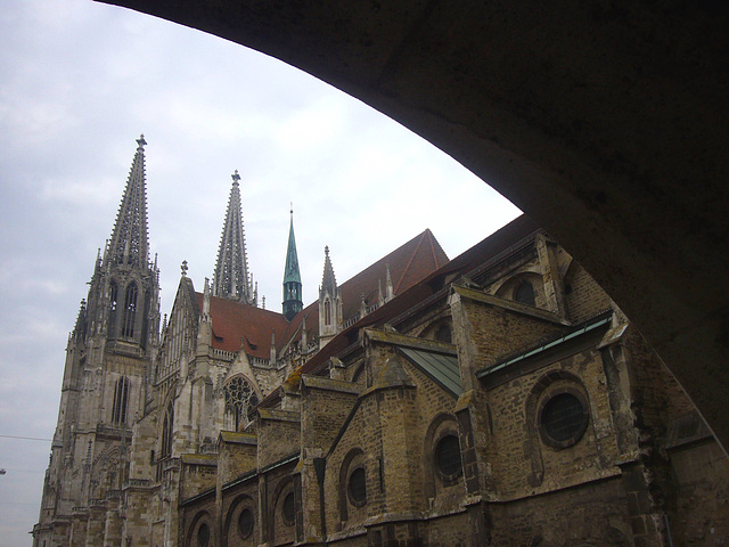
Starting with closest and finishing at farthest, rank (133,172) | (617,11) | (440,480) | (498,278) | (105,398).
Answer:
(617,11), (440,480), (498,278), (105,398), (133,172)

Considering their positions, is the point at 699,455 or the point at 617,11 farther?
the point at 699,455

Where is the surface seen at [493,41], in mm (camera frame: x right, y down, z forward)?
(375, -673, 1901)

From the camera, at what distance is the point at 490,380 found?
13.7 metres

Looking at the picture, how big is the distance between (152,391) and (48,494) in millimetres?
20423

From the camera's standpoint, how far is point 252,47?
2025 millimetres

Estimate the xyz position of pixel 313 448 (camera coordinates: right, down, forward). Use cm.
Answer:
(-141, 487, 1825)

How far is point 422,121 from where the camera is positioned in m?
2.16

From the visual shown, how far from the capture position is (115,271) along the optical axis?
65.1m

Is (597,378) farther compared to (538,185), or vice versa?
(597,378)

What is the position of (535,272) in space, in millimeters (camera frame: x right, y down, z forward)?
(4966, -16, 18969)

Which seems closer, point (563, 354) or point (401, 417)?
point (563, 354)

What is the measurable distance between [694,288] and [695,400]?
1.38 ft

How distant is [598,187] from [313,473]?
16949mm

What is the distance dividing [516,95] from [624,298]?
807 millimetres

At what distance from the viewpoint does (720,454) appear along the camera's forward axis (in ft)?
30.6

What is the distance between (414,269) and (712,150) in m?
33.5

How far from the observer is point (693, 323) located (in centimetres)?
215

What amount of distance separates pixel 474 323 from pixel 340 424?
6403mm

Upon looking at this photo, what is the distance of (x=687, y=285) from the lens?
6.89 ft

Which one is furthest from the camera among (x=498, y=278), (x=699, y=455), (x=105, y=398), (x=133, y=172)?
(x=133, y=172)

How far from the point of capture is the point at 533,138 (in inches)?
82.0

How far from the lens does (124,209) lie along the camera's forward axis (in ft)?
231
